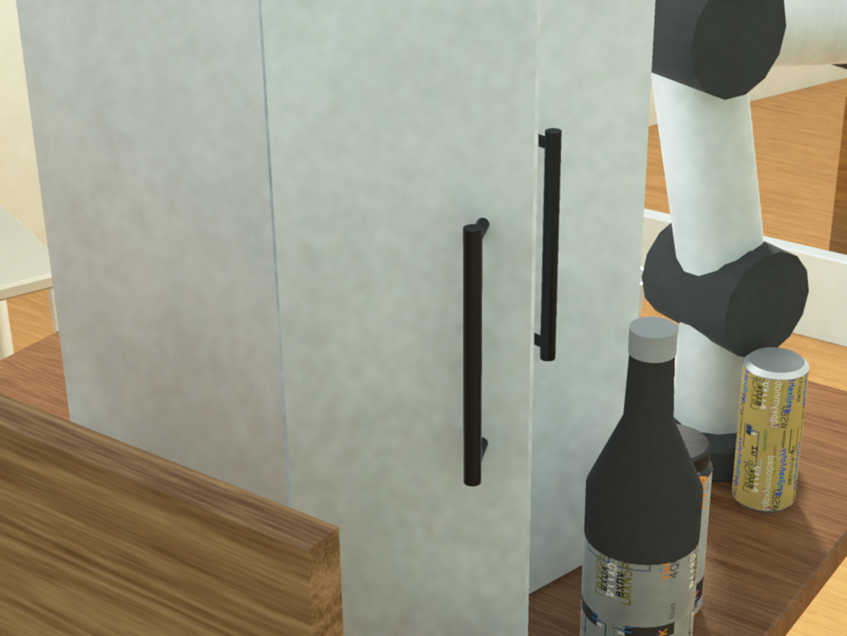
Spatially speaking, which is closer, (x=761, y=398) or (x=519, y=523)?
(x=519, y=523)

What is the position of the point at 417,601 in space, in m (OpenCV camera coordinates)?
(-0.004, 0.187, 1.030)

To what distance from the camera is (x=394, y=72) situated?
87.2cm

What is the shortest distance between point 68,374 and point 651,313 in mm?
2564

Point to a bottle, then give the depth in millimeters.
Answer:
(643,505), 981 millimeters

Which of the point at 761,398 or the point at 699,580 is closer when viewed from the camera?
the point at 699,580

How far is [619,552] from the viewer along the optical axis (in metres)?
0.998

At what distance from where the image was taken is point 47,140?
3.771ft

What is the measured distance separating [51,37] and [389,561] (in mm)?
435

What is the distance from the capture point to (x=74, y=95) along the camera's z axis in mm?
1094

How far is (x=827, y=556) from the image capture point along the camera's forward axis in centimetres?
126.2

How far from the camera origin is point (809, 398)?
4.898ft

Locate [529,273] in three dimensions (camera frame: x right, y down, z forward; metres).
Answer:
(0.062, -0.026, 0.907)

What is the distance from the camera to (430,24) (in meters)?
0.855

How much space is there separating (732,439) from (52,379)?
0.666m

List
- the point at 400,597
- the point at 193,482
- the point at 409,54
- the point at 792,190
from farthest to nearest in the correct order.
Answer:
the point at 792,190 → the point at 400,597 → the point at 409,54 → the point at 193,482

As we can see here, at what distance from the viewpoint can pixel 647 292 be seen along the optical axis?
1363 mm

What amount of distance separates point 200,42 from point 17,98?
9.564ft
